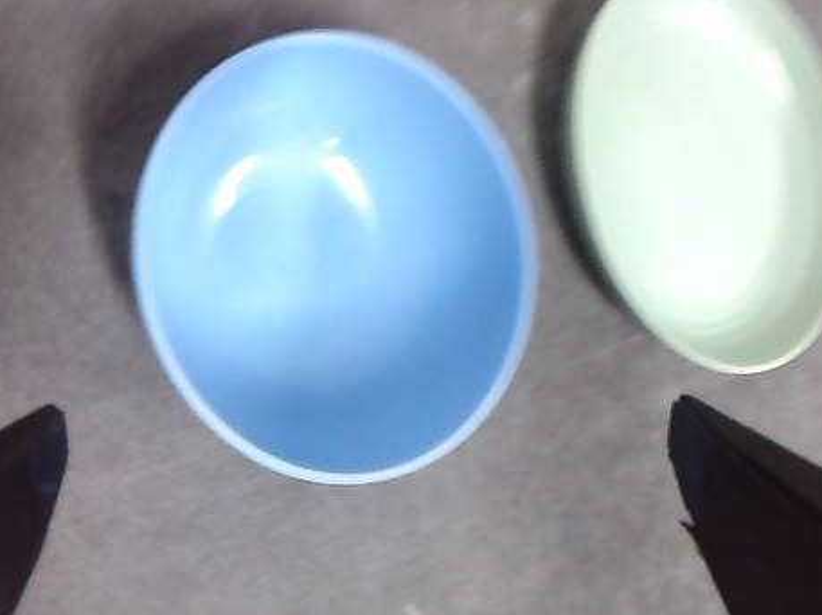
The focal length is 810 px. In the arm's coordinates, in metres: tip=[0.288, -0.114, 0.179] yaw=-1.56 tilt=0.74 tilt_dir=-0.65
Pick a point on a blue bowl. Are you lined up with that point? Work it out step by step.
Blue bowl: at (335, 254)
Spot straight below the gripper: (129, 412)
Offset right in the picture ≈ 0.070 m
Offset up in the picture ≈ 0.056 m
Picture right, in the arm's axes = (cos(yaw), sin(yaw)) = (cos(-1.56), sin(-1.56)) = (0.011, -1.000)
Picture up, in the arm's axes = (-sin(yaw), cos(yaw)) = (1.000, 0.011)
Move = offset right * picture right + offset up * picture up = 0.070 * (0.011, -1.000) + 0.056 * (1.000, 0.011) = (0.057, -0.069) m
Target = tip + move = (0.288, -0.114) + (0.057, -0.069) = (0.345, -0.183) m
Length of the move = sqrt(0.057^2 + (-0.069)^2) = 0.089 m
Lined up (within 0.02 m)? 0.089 >= 0.02, so no
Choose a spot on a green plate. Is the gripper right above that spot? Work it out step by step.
Green plate: at (711, 153)
Spot straight below the gripper: (129, 412)
Offset right in the picture ≈ 0.278 m
Offset up in the picture ≈ 0.123 m
Picture right, in the arm's axes = (cos(yaw), sin(yaw)) = (cos(-1.56), sin(-1.56)) = (0.011, -1.000)
Picture up, in the arm's axes = (-sin(yaw), cos(yaw)) = (1.000, 0.011)
Move = offset right * picture right + offset up * picture up = 0.278 * (0.011, -1.000) + 0.123 * (1.000, 0.011) = (0.126, -0.277) m
Target = tip + move = (0.288, -0.114) + (0.126, -0.277) = (0.414, -0.391) m
Length of the move = sqrt(0.126^2 + (-0.277)^2) = 0.304 m
Lined up (within 0.02 m)? 0.304 >= 0.02, so no
